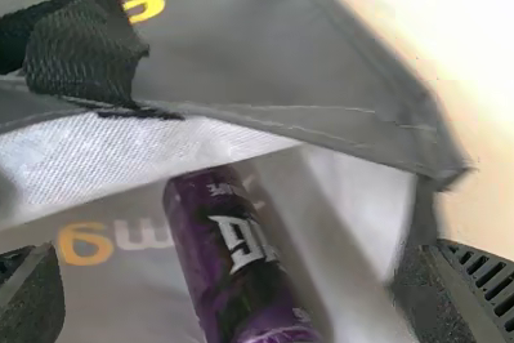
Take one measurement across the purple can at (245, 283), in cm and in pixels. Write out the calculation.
Actual size ~ 5.7 cm
Edge pixels: (192, 301), (283, 271)
Size in the image = sqrt((283 - 192)**2 + (301 - 271)**2) = 96 px
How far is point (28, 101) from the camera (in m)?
0.148
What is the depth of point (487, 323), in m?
0.084
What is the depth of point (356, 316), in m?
0.267
